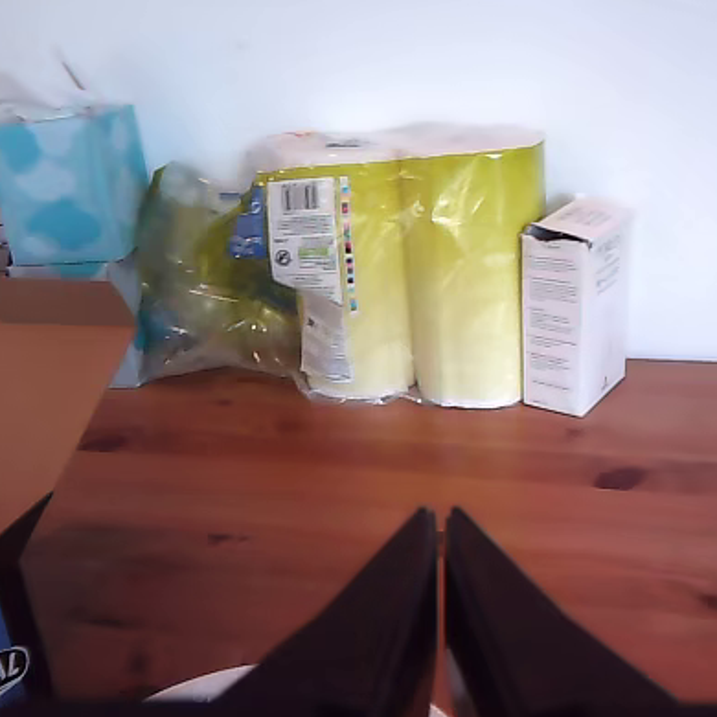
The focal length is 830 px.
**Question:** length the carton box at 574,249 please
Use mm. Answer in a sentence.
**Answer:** It measures roughly 174 millimetres.

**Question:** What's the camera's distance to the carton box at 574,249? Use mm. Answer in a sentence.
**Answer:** The carton box at 574,249 sits about 618 millimetres away.

